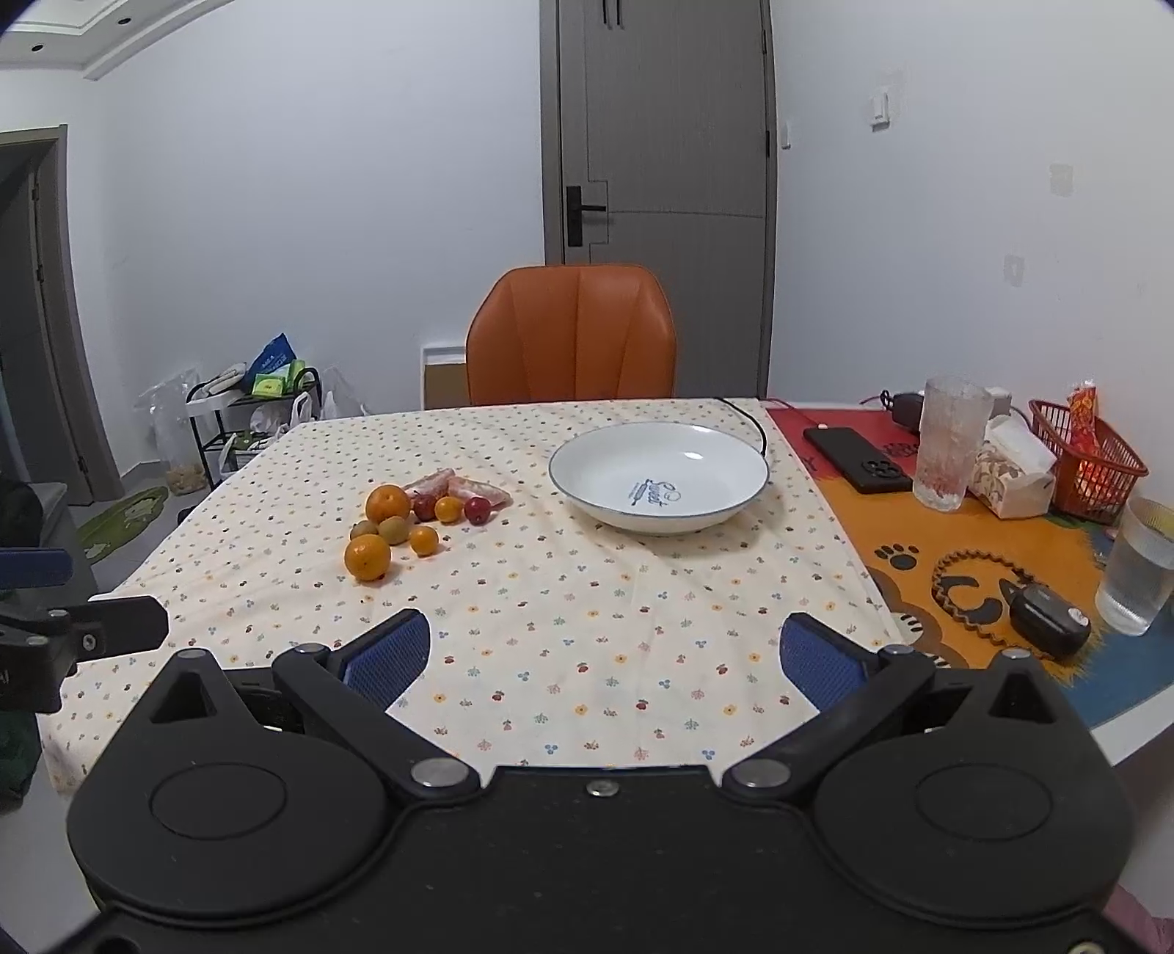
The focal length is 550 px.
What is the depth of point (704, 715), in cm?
29.9
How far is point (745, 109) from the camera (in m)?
1.70
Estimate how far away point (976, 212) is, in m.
0.77
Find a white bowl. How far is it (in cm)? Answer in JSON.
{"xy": [662, 478], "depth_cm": 56.1}
